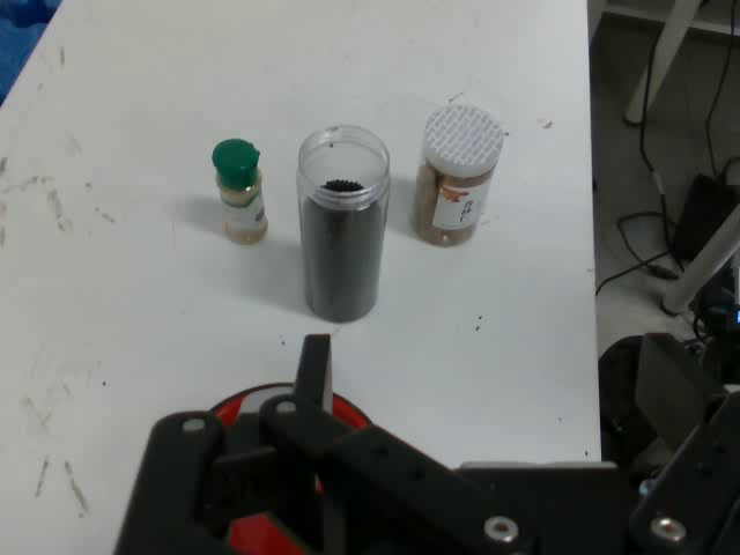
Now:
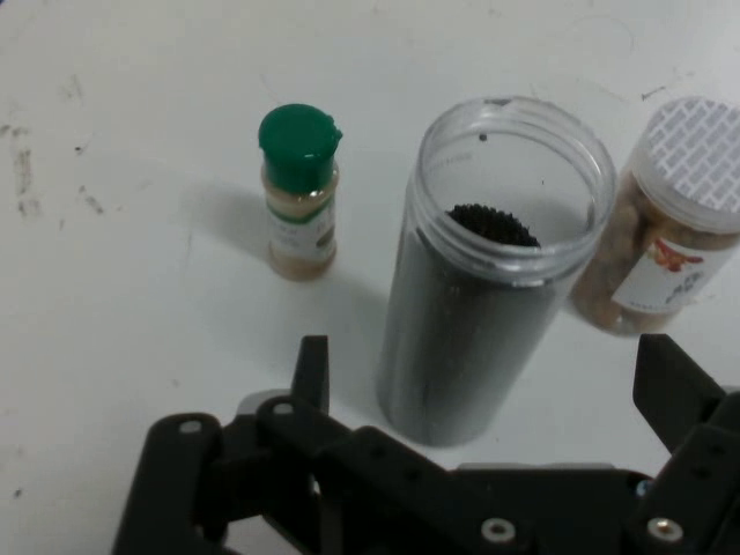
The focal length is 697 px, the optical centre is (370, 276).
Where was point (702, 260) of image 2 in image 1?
[468, 193]
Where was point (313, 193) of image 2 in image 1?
[248, 188]
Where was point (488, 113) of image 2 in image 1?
[328, 135]
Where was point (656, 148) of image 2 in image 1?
[430, 137]
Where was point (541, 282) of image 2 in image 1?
[369, 205]
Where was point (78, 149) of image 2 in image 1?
[87, 185]
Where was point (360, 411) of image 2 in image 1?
[298, 311]
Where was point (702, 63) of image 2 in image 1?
[485, 71]
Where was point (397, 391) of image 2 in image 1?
[315, 291]
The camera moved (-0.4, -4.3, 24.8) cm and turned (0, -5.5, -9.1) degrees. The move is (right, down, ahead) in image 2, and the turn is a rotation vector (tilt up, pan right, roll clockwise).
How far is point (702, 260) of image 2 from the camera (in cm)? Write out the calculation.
Same point in image 1: (468, 193)
Lens distortion: small
With the camera's turn undone = (468, 193) rotated by (0, 5.5, 9.1) degrees = (549, 214)
Parallax in x = 549 - 702 = -153 px
Pixels from centre = 549 - 370 = 179 px
Depth = (focal length · move right - pixels from centre · move ahead) / parallax = (697 · (-0.4) - 179 · 24.8) / (-153) = (-278.8 - 4439.2) / (-153) = -4718 / (-153) = 30.8 cm
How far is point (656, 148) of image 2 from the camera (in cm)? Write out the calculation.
Same point in image 1: (430, 137)
Lens distortion: small
With the camera's turn undone = (430, 137) rotated by (0, 5.5, 9.1) degrees = (520, 152)
Parallax in x = 520 - 656 = -136 px
Pixels from centre = 520 - 370 = 150 px
Depth = (focal length · move right - pixels from centre · move ahead) / parallax = (697 · (-0.4) - 150 · 24.8) / (-136) = (-278.8 - 3720) / (-136) = -3998.8 / (-136) = 29.4 cm
